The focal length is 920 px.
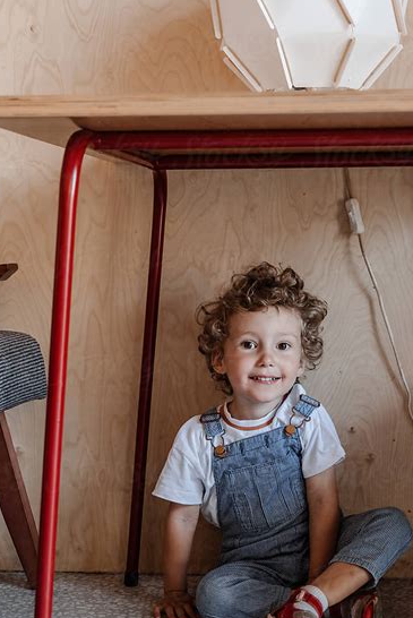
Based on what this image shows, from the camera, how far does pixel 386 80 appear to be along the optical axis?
4.75 feet

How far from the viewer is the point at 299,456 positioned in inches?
54.6

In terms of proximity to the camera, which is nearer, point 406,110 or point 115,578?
point 406,110

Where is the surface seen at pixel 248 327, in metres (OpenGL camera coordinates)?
(0.06, -0.03, -1.37)

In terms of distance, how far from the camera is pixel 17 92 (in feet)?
4.99

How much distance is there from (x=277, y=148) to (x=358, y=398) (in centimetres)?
50

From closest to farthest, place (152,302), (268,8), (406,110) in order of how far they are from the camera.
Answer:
(406,110) < (268,8) < (152,302)

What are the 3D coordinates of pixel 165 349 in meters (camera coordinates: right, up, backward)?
(-0.07, -0.07, -1.54)

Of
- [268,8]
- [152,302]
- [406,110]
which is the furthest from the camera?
[152,302]

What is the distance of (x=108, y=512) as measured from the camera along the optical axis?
1555mm

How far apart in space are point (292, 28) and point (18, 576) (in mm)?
978

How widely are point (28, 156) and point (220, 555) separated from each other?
0.73m

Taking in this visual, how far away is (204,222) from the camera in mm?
1519

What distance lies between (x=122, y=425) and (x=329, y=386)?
353 millimetres

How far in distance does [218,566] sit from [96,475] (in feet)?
0.90

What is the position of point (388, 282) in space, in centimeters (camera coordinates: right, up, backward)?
(30, 4, -149)

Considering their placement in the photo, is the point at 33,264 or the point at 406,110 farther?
the point at 33,264

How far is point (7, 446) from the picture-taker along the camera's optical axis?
1.43m

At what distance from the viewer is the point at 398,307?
149 cm

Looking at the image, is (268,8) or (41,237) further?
(41,237)

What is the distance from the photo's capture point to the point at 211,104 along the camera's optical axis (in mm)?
932

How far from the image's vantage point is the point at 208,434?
4.56 feet

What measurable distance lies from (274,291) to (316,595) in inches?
17.3
